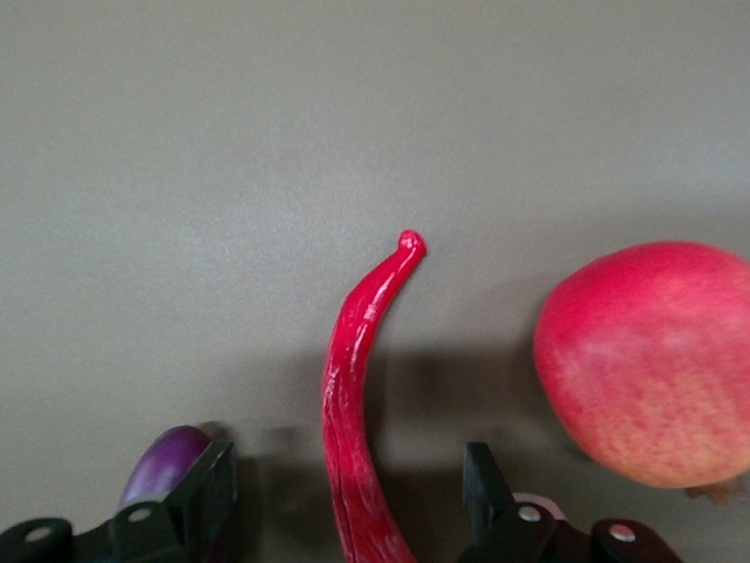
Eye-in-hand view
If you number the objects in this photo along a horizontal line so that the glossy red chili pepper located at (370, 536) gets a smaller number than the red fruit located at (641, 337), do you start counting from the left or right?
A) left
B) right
A
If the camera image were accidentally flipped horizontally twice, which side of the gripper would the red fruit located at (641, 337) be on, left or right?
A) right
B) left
A
